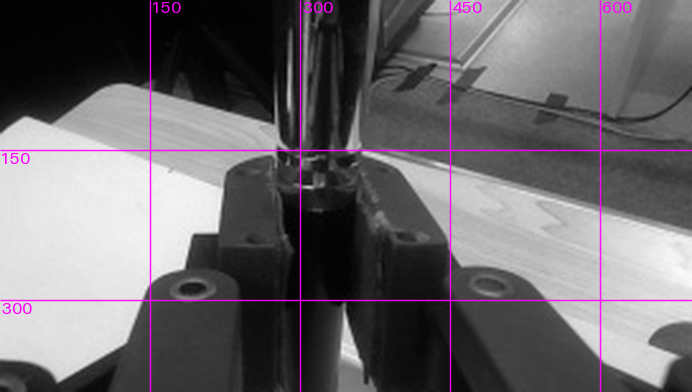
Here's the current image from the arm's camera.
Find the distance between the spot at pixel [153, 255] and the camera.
35.6 cm

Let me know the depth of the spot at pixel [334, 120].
9.0 cm

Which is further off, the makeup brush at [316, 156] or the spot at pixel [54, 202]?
the spot at pixel [54, 202]

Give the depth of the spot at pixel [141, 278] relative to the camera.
34.2 cm

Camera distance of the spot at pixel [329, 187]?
9.5 cm

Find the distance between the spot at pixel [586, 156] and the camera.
146.9 cm

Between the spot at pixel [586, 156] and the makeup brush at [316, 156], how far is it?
150.1 cm

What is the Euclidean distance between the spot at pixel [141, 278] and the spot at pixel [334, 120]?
29.1 cm

